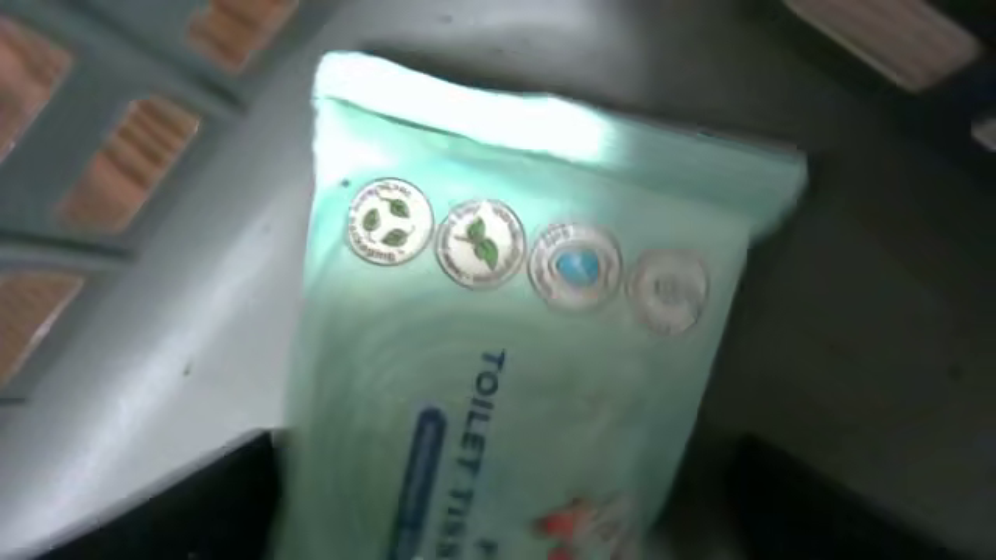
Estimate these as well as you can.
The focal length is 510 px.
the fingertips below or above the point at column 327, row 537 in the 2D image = above
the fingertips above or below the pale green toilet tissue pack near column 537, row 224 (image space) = below
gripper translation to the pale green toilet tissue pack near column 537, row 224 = 0.3 inches to the right, 1.7 inches up, 0.5 inches forward
